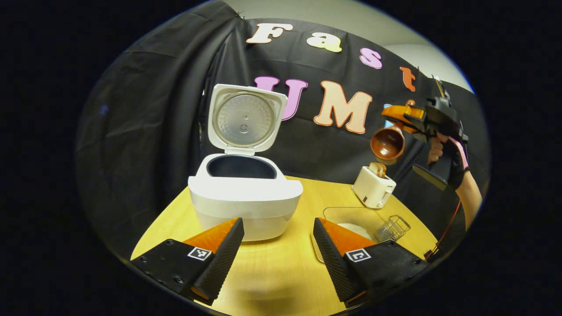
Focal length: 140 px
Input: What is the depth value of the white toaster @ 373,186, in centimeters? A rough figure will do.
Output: 50
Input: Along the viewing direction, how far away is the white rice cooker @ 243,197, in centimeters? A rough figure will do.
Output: 20
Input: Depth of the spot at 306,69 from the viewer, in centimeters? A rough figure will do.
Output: 60
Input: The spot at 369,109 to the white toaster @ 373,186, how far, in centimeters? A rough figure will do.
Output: 50
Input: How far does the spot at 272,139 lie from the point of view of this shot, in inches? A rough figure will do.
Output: 18
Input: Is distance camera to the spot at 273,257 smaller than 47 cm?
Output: Yes.
